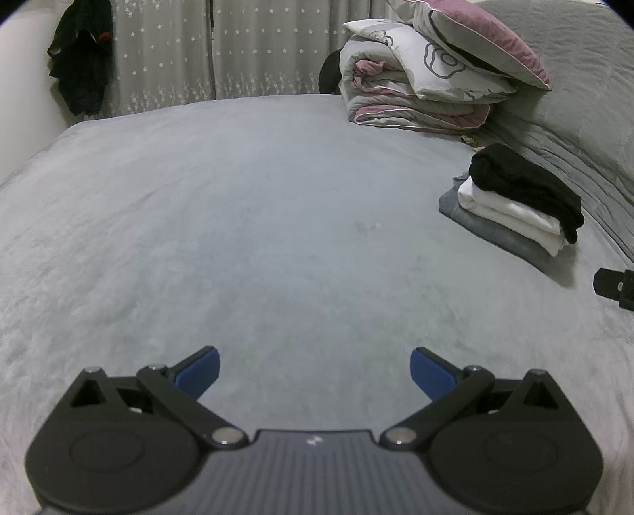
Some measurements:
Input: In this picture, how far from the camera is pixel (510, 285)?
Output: 28.7 centimetres.
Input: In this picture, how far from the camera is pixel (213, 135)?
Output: 64.8 centimetres.
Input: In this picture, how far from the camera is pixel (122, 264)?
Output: 27.9 centimetres.
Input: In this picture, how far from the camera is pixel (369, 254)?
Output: 31.2 centimetres.
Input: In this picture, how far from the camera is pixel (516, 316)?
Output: 25.2 centimetres.
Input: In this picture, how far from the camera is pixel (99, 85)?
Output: 117.0 centimetres.
